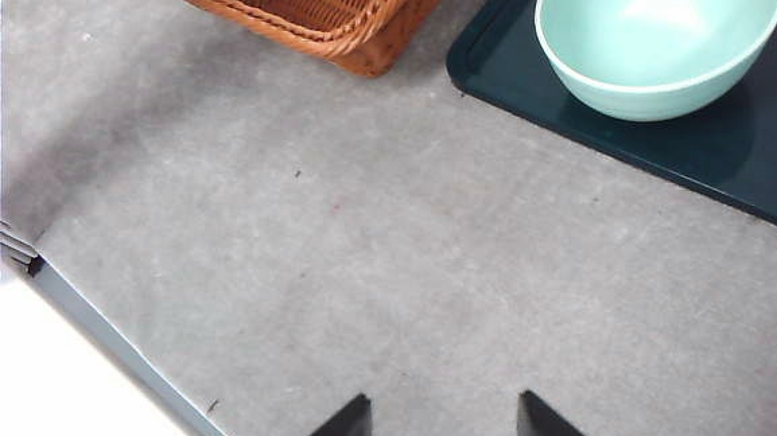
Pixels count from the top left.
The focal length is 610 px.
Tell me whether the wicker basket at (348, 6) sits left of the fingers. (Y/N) Y.
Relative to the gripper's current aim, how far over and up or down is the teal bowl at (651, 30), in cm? right 12.6, up 7.3
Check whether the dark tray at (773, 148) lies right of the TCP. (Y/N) Y.
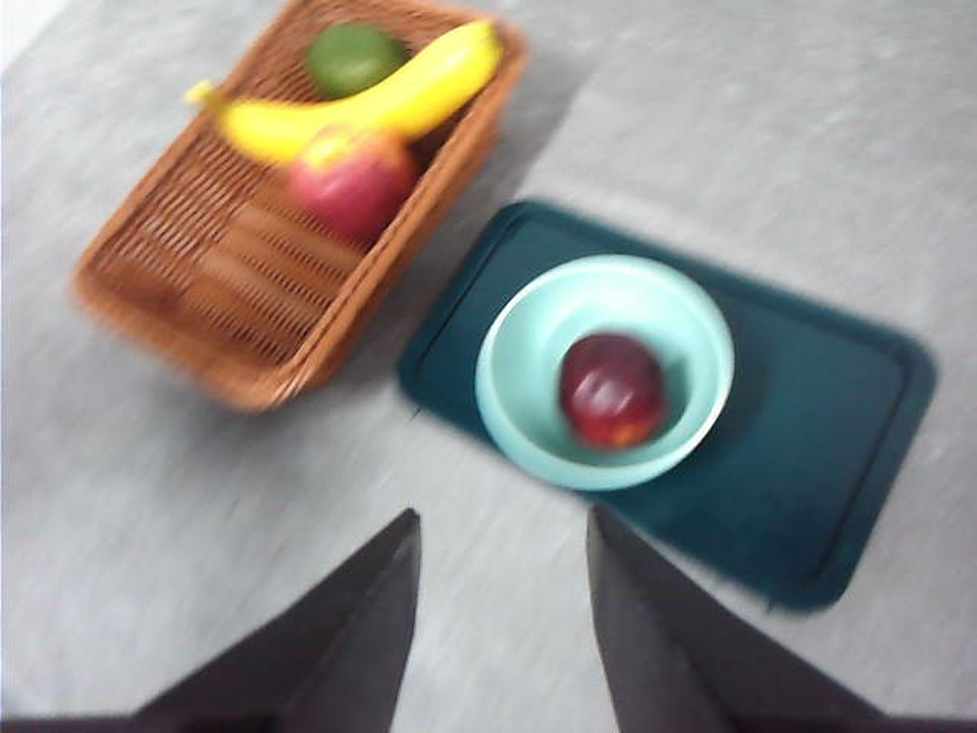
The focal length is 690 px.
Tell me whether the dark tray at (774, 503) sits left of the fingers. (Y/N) N.
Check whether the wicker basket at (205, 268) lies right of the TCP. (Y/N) N.
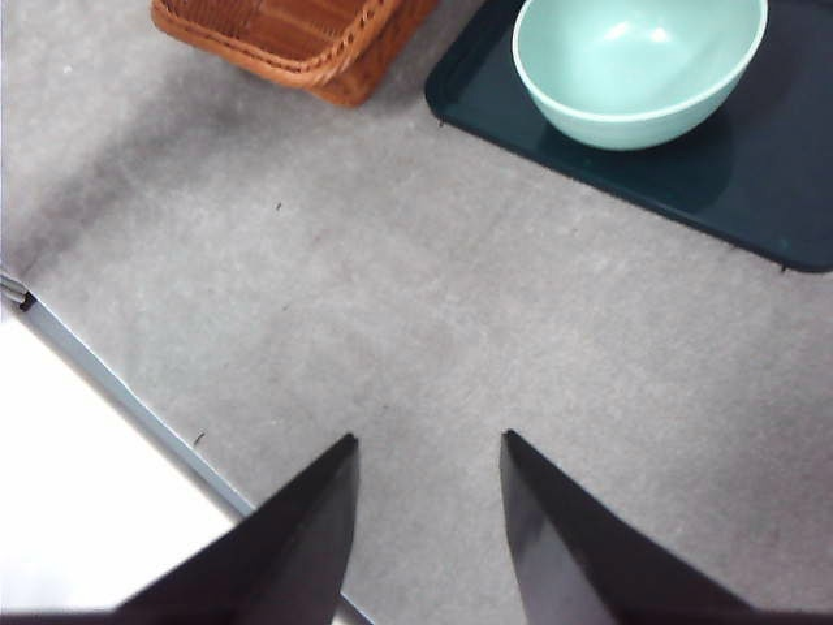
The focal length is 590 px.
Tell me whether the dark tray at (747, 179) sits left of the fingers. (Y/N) N.
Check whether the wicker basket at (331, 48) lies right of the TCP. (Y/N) N.
